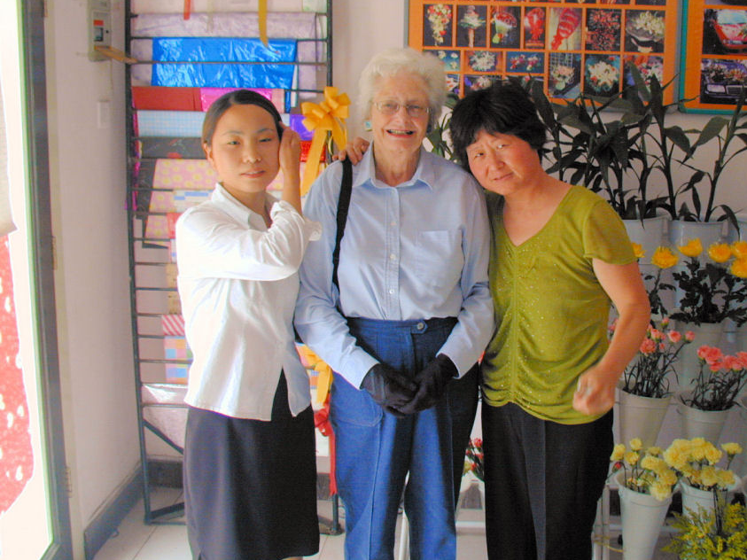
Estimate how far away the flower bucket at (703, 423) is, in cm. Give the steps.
Edge pixels: (677, 409), (728, 416)
Real size ≈ 15.6 cm
Size in pixels = √((728 - 677)² + (416 - 409)²) = 51 px
Focal length ≈ 650 px
Distance = focal length × real size / size in pixels = 650 × 15.6 / 51 = 198.8 cm
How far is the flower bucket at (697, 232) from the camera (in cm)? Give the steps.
Edge pixels: (668, 234), (724, 234)
Real size ≈ 18.1 cm
Size in pixels = 724 - 668 = 56 px
Distance = focal length × real size / size in pixels = 650 × 18.1 / 56 = 210.1 cm
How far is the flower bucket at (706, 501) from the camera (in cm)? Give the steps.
Edge pixels: (679, 491), (740, 485)
Real size ≈ 17.3 cm
Size in pixels = √((740 - 679)² + (491 - 485)²) = 61 px
Distance = focal length × real size / size in pixels = 650 × 17.3 / 61 = 184.3 cm
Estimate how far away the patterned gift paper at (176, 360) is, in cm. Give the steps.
Edge pixels: (176, 336), (178, 384)
Real size ≈ 19.1 cm
Size in pixels = √((178 - 176)² + (384 - 336)²) = 48 px
Distance = focal length × real size / size in pixels = 650 × 19.1 / 48 = 258.6 cm
